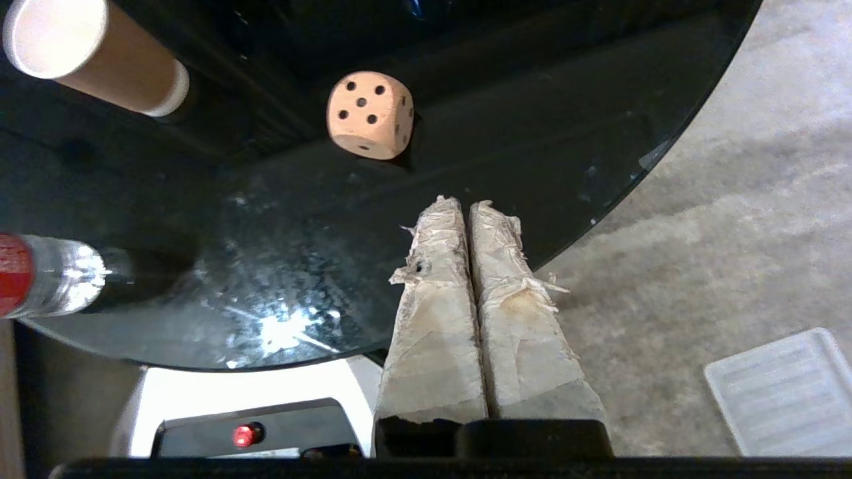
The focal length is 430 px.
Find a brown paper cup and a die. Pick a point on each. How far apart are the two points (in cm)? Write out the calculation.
Brown paper cup: pixel (75, 44), depth ≈ 30.8 cm
Die: pixel (371, 104), depth ≈ 30.4 cm
Offset across the image ≈ 22.0 cm
Depth offset = 30.8 - 30.4 = 0.4 cm
Straight-line distance = sqrt(offset across the image^2 + depth offset^2) = sqrt(22.0^2 + 0.4^2) = 22.0 cm
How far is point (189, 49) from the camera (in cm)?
40.6
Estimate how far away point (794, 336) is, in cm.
65.5
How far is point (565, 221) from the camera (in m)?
0.318
